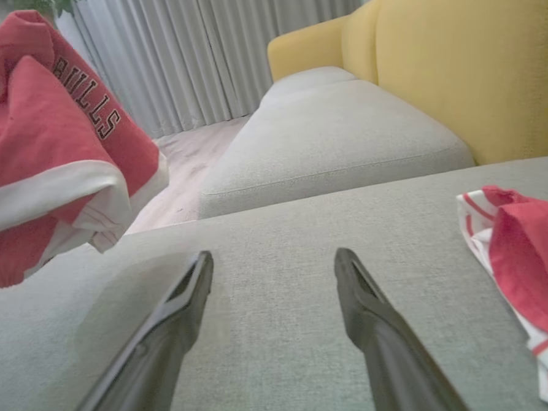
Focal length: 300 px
Operator: Given the hanging garment seen at [43, 150] and the spot at pixel [248, 251], return the one farther from the camera.
a: the hanging garment seen at [43, 150] b: the spot at pixel [248, 251]
Robot: b
Operator: Given the spot at pixel [524, 150] and the spot at pixel [179, 65], return the one farther from the camera.
a: the spot at pixel [179, 65] b: the spot at pixel [524, 150]
Robot: a
Operator: Given the spot at pixel [378, 240] and the spot at pixel [70, 119], return the one farther from the camera.
a: the spot at pixel [70, 119] b: the spot at pixel [378, 240]
Robot: b
Operator: Given the spot at pixel [322, 175] and the spot at pixel [114, 203], return the one farther from the camera.
a: the spot at pixel [114, 203] b: the spot at pixel [322, 175]
Robot: b
Operator: What's the length of the vector from the spot at pixel [70, 119] to the hanging garment seen at [43, 150]?
a: 52 millimeters b: 28 millimeters c: 96 millimeters
Robot: b
